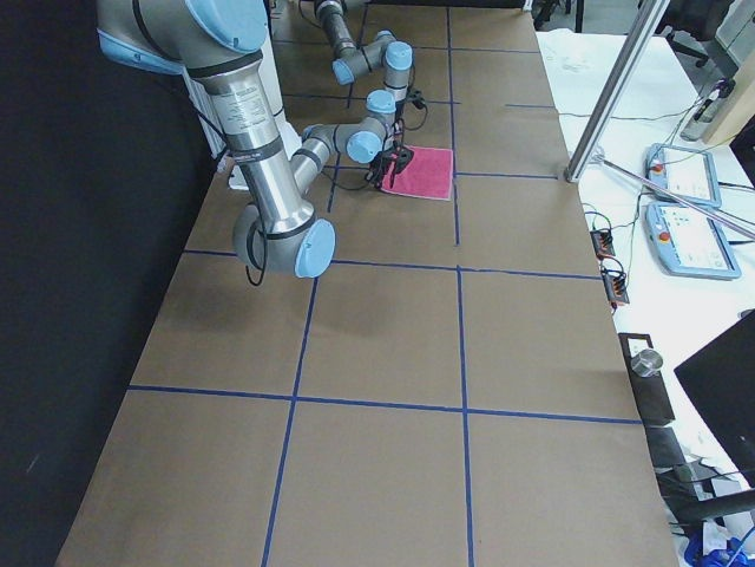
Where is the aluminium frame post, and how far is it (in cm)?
(648, 18), 101.7 cm
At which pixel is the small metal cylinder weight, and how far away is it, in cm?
(649, 362), 108.7 cm
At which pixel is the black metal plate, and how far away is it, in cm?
(651, 395), 106.3 cm
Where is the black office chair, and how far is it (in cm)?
(701, 19), 296.4 cm
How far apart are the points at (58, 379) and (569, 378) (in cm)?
115.3
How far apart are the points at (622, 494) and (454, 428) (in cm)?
36.3
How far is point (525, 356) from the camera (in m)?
1.083
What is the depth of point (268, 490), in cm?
91.1
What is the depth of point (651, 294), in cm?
130.9
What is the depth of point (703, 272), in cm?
132.4
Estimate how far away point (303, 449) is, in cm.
95.6
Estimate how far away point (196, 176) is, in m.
1.533
